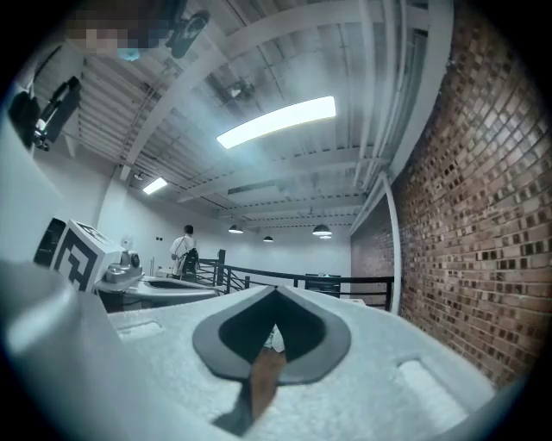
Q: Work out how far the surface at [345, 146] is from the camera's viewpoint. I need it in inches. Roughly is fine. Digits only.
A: 73
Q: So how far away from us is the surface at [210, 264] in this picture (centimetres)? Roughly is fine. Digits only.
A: 269
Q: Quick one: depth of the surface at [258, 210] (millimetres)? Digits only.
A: 4486
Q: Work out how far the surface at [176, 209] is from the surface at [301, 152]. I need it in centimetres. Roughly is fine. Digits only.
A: 421
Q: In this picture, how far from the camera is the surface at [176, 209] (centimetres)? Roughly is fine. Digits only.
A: 371
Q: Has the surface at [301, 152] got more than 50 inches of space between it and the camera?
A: Yes
